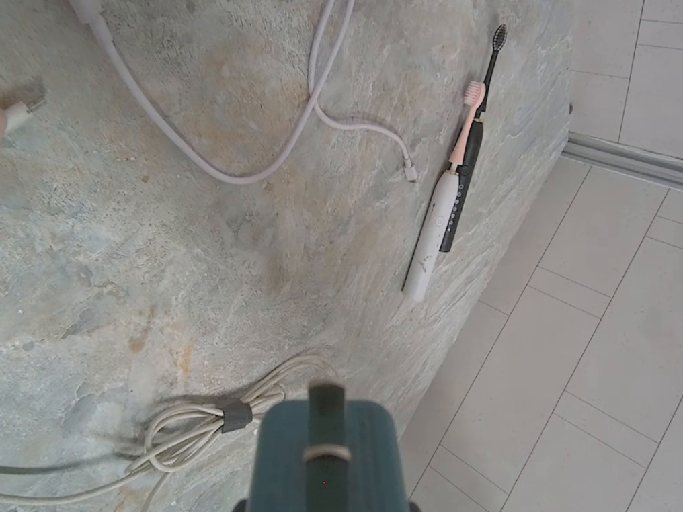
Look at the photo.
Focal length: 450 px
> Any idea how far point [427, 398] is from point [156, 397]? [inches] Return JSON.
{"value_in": 22}
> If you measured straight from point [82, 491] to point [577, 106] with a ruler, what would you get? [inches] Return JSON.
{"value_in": 31}
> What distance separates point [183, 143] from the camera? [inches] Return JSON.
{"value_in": 9}
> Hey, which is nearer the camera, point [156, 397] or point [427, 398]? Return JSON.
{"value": "point [156, 397]"}
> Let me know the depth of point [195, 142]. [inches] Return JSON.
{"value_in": 9}
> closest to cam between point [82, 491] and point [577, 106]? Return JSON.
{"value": "point [82, 491]"}
